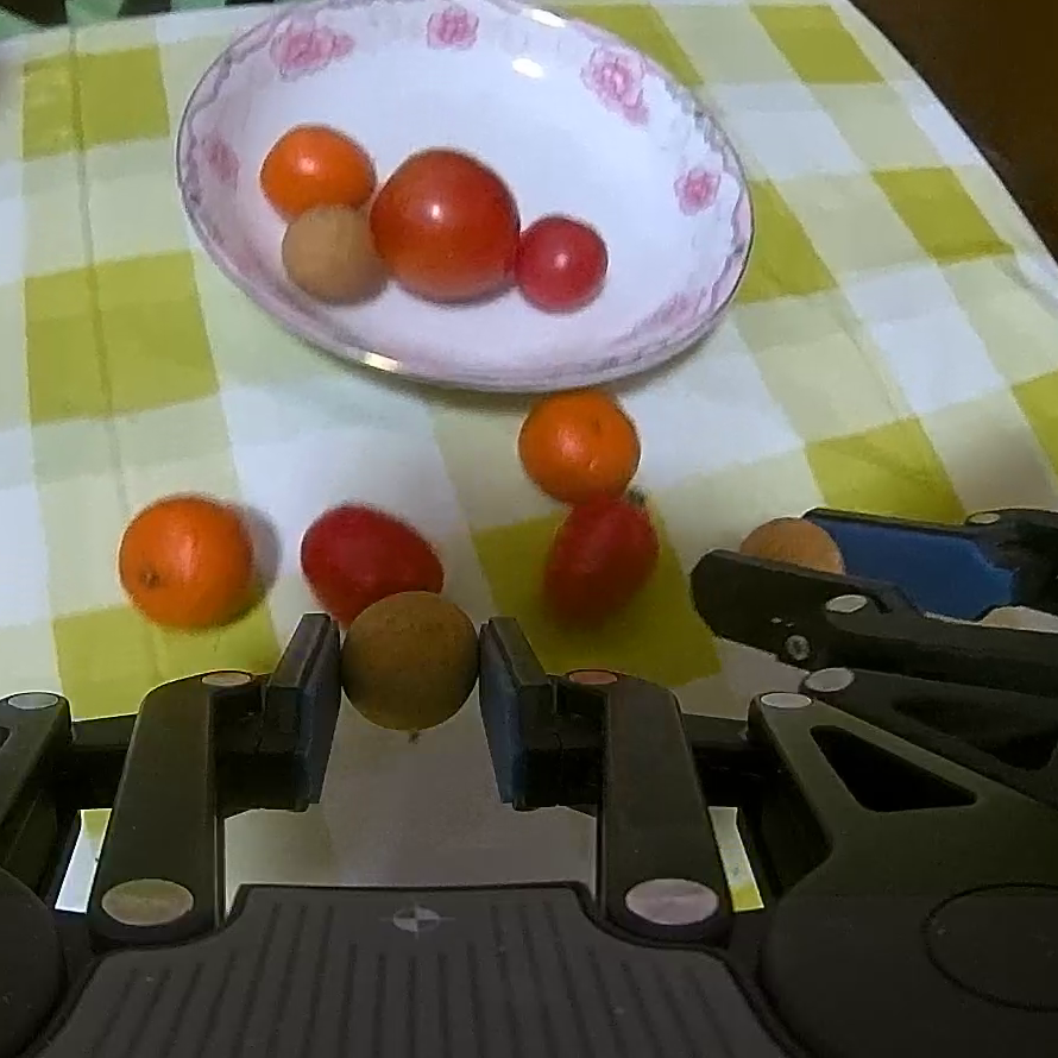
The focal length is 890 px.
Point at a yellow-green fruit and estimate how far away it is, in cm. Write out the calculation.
Location: (407, 669)
Endpoints: (409, 592), (409, 731)
Size in the image = 731 - 592 = 139 px
True size ≈ 2.4 cm
Depth = focal length * true size / size in the image = 890 * 2.4 / 139 = 15.4 cm
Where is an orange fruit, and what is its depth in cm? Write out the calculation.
Location: (579, 444)
Endpoints: (521, 458), (637, 435)
Size in the image = sqrt((637 - 521)^2 + (458 - 435)^2) = 118 px
True size ≈ 3.3 cm
Depth = focal length * true size / size in the image = 890 * 3.3 / 118 = 24.9 cm
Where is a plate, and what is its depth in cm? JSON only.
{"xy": [585, 127], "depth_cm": 31.4}
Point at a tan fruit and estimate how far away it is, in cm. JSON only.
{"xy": [789, 541], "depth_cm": 17.8}
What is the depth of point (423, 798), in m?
0.200
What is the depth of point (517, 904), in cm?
6.1
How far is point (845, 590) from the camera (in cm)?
14.3
